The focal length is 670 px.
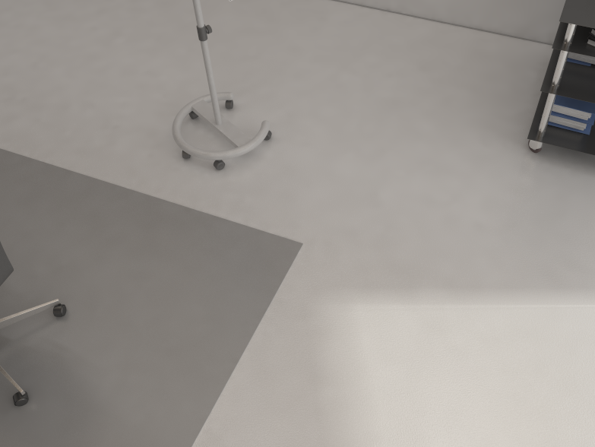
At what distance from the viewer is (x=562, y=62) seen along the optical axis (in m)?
3.16

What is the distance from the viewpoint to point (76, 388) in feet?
9.46

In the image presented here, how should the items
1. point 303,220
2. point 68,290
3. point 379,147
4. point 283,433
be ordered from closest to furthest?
point 283,433
point 68,290
point 303,220
point 379,147

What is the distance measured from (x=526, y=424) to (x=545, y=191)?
130 centimetres

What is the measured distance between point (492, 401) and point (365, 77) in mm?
2177

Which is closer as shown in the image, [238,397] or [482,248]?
[238,397]

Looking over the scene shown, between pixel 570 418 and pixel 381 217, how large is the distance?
1.28 meters

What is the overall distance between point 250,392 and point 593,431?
54.4 inches

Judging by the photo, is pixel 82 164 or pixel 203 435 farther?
pixel 82 164

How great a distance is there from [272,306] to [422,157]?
48.3 inches

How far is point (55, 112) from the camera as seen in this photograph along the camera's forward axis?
4.07 metres

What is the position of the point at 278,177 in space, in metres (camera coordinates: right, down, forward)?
(-0.10, -0.25, 3.62)

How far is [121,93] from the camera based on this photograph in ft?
13.6

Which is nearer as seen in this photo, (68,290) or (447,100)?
(68,290)

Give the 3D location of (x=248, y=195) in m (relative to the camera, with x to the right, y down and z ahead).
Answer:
(-0.26, -0.15, 3.55)

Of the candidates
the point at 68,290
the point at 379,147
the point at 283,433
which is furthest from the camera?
the point at 379,147

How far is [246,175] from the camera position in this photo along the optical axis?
365 centimetres

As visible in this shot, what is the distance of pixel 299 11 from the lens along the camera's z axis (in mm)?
4657

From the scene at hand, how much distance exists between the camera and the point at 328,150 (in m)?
3.74

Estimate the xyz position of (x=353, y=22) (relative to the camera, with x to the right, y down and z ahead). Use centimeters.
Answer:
(38, -137, 454)

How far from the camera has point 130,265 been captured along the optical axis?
3.29 metres

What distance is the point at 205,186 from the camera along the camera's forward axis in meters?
3.61

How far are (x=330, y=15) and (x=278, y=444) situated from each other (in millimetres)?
3011
